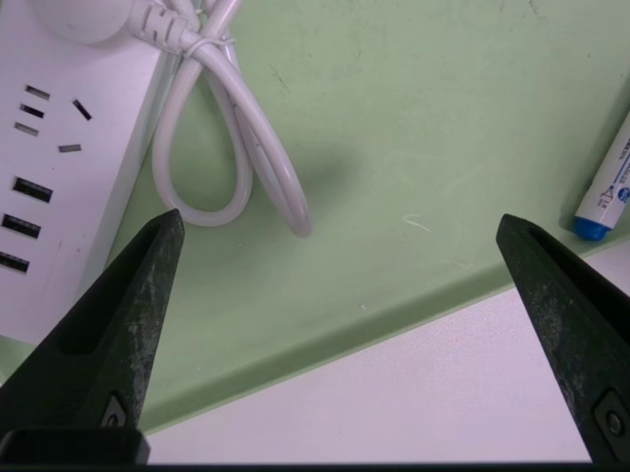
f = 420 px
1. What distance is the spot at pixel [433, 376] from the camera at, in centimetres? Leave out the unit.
21.9
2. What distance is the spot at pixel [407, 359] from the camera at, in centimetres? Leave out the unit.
21.4
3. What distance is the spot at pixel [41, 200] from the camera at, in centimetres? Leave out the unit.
14.1
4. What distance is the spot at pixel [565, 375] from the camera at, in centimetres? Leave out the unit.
9.1
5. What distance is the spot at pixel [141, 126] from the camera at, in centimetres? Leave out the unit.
14.5
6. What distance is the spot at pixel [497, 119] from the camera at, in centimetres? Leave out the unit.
18.9
